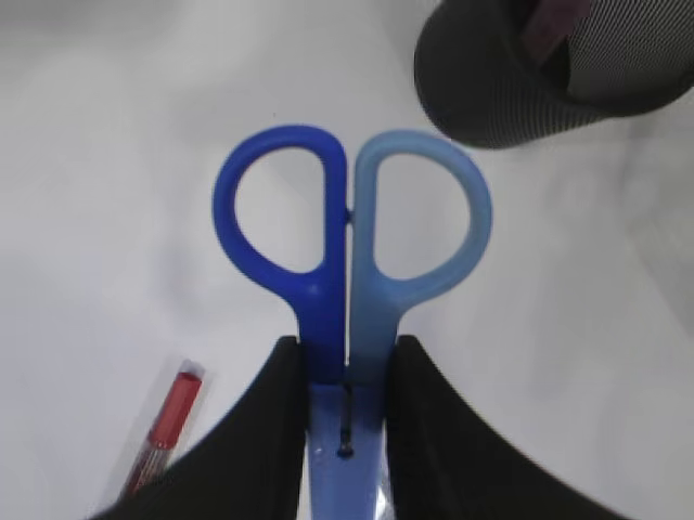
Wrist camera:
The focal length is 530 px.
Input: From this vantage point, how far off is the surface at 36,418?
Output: 250 mm
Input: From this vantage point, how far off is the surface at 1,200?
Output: 243 mm
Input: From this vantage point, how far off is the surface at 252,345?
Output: 261 mm
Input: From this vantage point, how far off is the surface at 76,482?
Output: 254 mm
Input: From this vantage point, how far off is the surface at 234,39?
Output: 250 mm
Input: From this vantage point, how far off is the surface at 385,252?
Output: 267 mm
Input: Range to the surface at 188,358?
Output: 257 mm
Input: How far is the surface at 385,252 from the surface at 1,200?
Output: 179 mm
